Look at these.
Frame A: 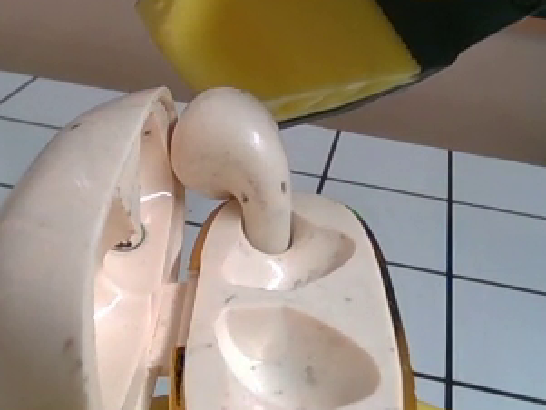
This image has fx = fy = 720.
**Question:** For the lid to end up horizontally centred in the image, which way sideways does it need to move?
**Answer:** Right.

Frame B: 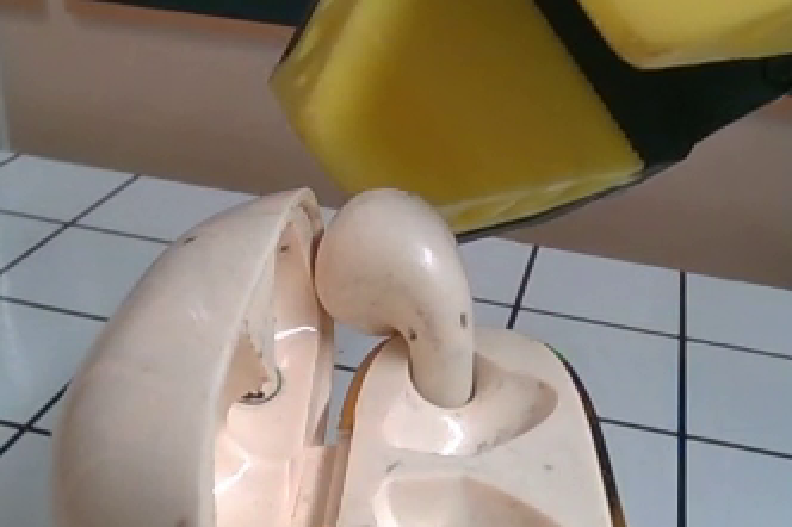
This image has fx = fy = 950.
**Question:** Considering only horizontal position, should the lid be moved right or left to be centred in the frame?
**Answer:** Right.

